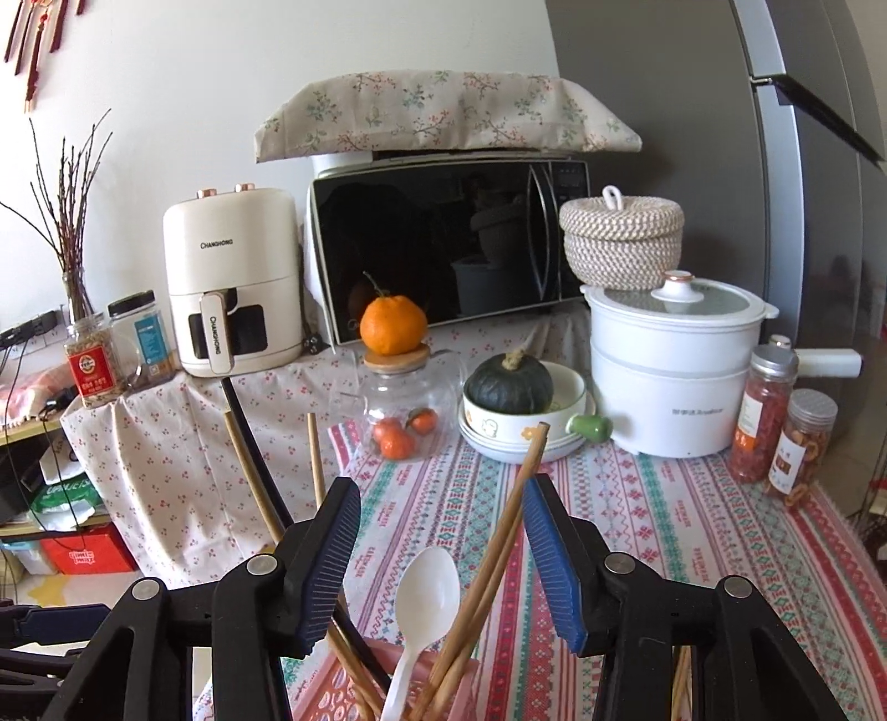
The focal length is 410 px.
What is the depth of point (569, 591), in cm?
7.0
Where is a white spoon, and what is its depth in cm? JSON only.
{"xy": [426, 602], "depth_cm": 18.2}
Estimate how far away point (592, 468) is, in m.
0.447
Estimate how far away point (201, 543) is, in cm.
55.2
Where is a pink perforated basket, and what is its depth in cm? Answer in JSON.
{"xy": [327, 699], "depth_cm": 15.3}
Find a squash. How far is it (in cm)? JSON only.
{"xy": [513, 384], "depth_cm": 46.0}
